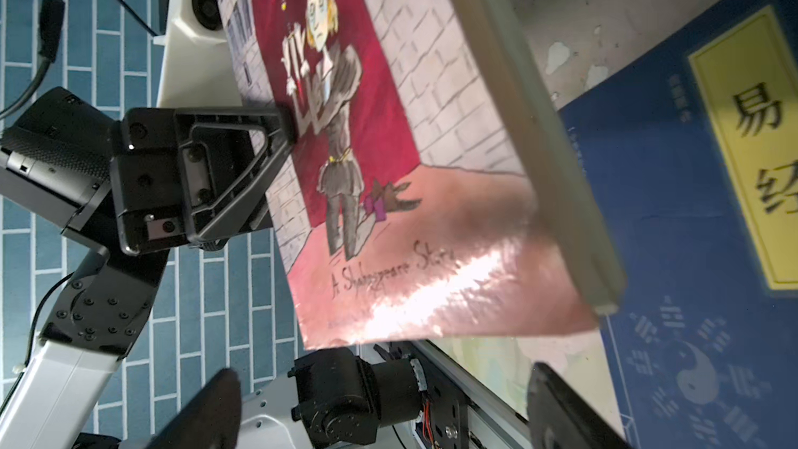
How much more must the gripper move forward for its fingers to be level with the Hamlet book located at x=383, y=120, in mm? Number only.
35
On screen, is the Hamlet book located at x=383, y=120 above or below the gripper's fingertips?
above
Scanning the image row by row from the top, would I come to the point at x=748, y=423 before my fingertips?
no
